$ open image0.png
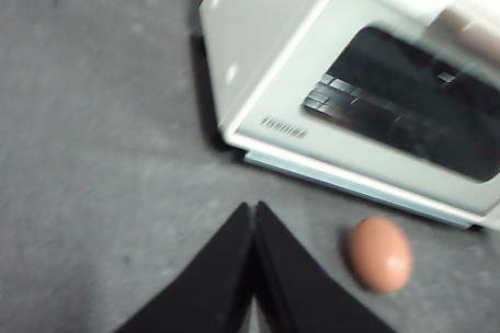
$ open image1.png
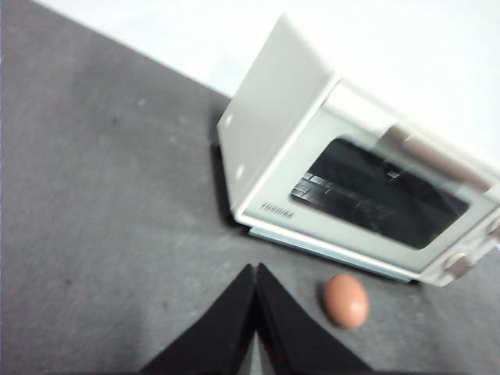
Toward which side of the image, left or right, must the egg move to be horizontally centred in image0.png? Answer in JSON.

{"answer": "left"}

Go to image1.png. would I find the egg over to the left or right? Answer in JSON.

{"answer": "right"}

